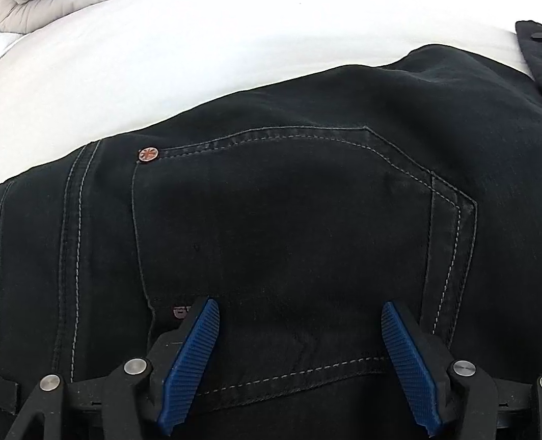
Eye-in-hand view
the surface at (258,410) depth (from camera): 0.114 m
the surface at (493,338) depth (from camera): 0.112 m
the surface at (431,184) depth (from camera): 0.143 m
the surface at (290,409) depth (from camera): 0.113 m
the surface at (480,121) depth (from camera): 0.143 m
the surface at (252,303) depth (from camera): 0.137 m
